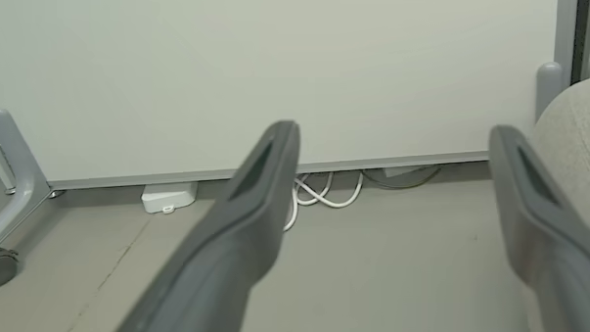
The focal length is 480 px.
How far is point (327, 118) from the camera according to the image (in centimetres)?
81.9

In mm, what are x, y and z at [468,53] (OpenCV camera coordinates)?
(264, -173, 696)

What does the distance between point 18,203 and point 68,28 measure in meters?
0.35

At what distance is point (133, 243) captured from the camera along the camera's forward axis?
3.075 feet

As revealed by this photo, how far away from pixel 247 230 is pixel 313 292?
684 millimetres

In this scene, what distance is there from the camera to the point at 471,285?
677mm

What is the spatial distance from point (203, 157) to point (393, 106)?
36.0cm

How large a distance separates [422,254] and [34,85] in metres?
0.70

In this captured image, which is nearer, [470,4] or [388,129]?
[470,4]

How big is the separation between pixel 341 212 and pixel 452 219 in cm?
19.9

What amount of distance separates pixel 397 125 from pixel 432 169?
0.501ft

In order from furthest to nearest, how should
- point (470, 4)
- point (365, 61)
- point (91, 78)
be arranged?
point (91, 78) → point (365, 61) → point (470, 4)

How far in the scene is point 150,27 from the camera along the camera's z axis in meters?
0.78

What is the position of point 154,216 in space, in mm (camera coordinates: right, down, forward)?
(-258, 92, 987)

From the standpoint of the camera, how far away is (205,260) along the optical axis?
0.255 feet

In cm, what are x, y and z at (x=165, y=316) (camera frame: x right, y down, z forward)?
(-1.7, 2.0, 7.1)

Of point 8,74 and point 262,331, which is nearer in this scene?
point 262,331

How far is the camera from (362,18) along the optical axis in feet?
2.30

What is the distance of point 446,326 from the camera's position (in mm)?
638

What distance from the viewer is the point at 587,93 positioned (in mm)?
414

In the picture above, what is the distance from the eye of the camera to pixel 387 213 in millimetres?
843

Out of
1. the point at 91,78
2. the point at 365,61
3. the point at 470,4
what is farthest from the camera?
the point at 91,78

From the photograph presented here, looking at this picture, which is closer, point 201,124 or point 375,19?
point 375,19
